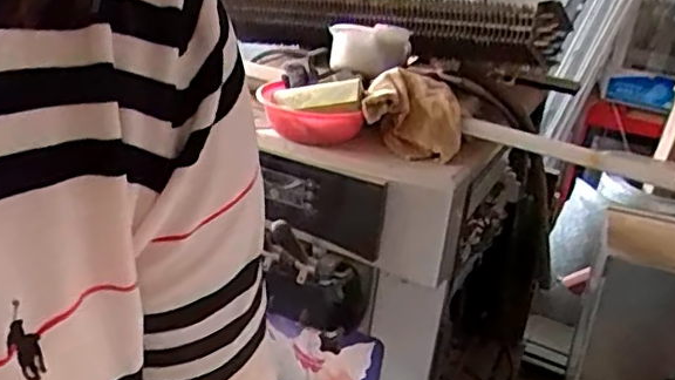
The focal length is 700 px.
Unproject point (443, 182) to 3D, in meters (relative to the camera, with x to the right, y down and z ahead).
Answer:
(0.149, -0.011, 0.974)

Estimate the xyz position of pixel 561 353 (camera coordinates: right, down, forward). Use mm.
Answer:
(637, 464, 1952)

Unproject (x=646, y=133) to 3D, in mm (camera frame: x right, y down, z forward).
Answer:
(999, -184, 2225)

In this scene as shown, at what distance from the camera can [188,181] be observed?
0.810 feet

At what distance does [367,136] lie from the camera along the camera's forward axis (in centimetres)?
107.4

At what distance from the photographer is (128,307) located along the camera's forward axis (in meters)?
0.25

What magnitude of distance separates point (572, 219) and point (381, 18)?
1.20 metres

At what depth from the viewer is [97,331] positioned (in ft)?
0.81

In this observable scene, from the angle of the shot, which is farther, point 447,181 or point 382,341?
point 382,341

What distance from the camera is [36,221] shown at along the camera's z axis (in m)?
0.21

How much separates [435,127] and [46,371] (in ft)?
2.77

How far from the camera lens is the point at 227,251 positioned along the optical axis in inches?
11.33

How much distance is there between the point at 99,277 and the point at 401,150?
82.6 cm

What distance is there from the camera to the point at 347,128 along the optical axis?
40.88 inches

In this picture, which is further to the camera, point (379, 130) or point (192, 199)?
point (379, 130)

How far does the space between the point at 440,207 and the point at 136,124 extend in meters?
0.78

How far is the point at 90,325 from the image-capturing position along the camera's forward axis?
24.2 centimetres

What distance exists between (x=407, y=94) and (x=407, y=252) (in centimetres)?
23.9

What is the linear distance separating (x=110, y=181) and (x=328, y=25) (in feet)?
3.34

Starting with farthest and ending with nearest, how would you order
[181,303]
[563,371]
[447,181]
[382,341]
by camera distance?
[563,371] → [382,341] → [447,181] → [181,303]

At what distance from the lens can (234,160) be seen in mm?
268

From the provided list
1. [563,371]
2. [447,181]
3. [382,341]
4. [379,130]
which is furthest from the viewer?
[563,371]

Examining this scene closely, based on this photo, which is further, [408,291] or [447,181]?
[408,291]
